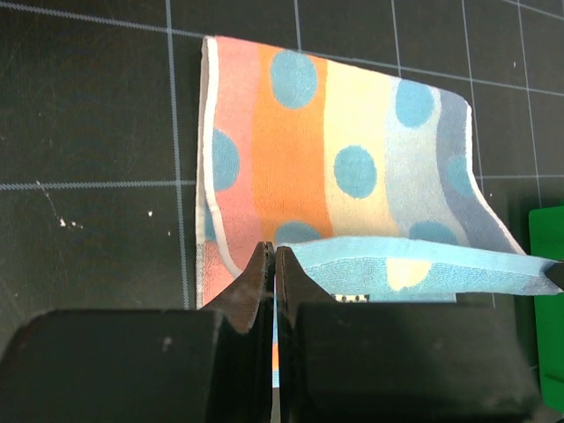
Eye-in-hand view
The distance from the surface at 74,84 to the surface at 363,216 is 22.8 centimeters.
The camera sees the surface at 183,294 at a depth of 23.3 centimeters.
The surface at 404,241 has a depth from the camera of 22.0 centimeters.
